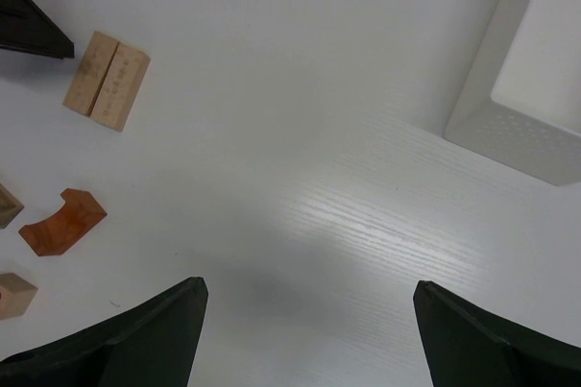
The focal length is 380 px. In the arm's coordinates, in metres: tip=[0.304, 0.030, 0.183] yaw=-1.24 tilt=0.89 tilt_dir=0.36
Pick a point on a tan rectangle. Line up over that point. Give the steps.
Tan rectangle: at (80, 100)
Going straight down, the gripper lands at: (317, 266)
Error right in the picture ≈ -0.215 m
Error up in the picture ≈ 0.152 m
Picture right, in the arm's axes = (cos(yaw), sin(yaw)) = (cos(-1.24), sin(-1.24)) = (0.325, -0.946)
Picture up, in the arm's axes = (-sin(yaw), cos(yaw)) = (0.946, 0.325)
Move = error right × picture right + error up × picture up = -0.215 × (0.325, -0.946) + 0.152 × (0.946, 0.325) = (0.074, 0.253) m
Target = tip + move = (0.304, 0.030) + (0.074, 0.253) = (0.378, 0.283) m
Length of the move = √(0.074² + 0.253²) = 0.264 m
Lined up before the move (within 0.02 m)? 0.264 ≥ 0.02, so no
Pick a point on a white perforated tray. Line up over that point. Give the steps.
White perforated tray: at (536, 88)
Going straight down, the gripper lands at: (317, 266)
Error right in the picture ≈ 0.202 m
Error up in the picture ≈ 0.162 m
Picture right, in the arm's axes = (cos(yaw), sin(yaw)) = (cos(-1.24), sin(-1.24)) = (0.325, -0.946)
Picture up, in the arm's axes = (-sin(yaw), cos(yaw)) = (0.946, 0.325)
Move = error right × picture right + error up × picture up = 0.202 × (0.325, -0.946) + 0.162 × (0.946, 0.325) = (0.219, -0.138) m
Target = tip + move = (0.304, 0.030) + (0.219, -0.138) = (0.523, -0.108) m
Length of the move = √(0.219² + (-0.138)²) = 0.259 m
Lined up before the move (within 0.02 m)? 0.259 ≥ 0.02, so no
